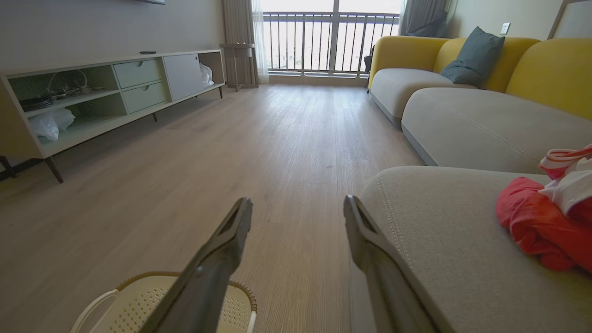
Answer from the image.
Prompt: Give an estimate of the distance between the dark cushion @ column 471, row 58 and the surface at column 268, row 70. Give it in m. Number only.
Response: 2.52

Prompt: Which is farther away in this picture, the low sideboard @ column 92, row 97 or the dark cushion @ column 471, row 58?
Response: dark cushion

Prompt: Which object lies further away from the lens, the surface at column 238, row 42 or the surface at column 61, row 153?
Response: surface at column 238, row 42

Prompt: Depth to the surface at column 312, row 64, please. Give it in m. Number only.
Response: 3.34

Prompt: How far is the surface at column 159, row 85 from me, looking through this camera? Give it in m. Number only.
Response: 1.57

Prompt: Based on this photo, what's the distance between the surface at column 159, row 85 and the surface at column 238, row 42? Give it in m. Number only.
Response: 1.80

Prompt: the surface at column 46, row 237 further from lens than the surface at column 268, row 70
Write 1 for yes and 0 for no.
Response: 0

